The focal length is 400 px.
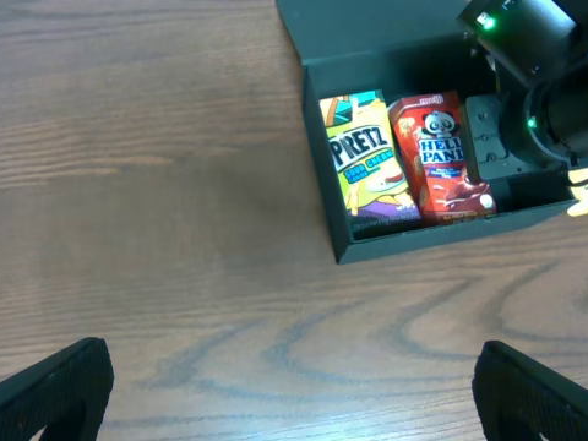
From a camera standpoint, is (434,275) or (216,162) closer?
(434,275)

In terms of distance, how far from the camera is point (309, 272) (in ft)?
1.29

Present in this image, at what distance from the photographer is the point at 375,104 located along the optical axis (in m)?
0.41

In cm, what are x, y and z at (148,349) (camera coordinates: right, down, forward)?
(-13.7, 12.2, 37.1)

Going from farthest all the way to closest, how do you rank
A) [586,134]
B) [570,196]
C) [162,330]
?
[162,330] > [570,196] > [586,134]

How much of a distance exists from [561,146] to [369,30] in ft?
0.75

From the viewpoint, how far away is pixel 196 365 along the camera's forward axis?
367mm

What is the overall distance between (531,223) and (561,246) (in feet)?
0.18

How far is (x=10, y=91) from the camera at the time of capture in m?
0.46

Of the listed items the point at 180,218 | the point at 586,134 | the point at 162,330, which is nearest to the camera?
the point at 586,134

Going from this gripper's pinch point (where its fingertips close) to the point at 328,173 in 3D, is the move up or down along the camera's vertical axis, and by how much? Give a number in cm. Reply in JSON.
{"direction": "up", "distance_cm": 7.6}

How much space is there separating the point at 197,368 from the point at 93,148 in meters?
0.26

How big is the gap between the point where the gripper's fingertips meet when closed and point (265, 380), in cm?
29.2

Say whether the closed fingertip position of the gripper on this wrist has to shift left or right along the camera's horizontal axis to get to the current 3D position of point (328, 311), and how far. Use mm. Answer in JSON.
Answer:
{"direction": "right", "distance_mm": 35}

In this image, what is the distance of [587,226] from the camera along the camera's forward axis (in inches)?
16.02

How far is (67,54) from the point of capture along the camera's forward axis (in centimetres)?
47.3

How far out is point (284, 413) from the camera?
355mm

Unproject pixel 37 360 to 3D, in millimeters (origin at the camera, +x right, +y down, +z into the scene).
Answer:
(-242, 132, 369)

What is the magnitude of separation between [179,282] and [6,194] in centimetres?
21.6

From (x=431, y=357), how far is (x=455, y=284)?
0.07 metres

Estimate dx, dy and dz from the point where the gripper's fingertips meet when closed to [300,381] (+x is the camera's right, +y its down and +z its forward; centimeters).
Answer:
(0.8, 11.4, 26.8)

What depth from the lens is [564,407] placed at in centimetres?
6.6

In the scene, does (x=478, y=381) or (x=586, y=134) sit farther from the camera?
(x=586, y=134)

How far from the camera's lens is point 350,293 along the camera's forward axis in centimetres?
38.7

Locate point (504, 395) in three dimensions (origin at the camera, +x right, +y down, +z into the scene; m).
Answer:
(0.044, 0.037, 0.083)

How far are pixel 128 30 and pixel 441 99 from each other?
14.92 inches

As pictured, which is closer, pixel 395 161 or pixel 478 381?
pixel 478 381
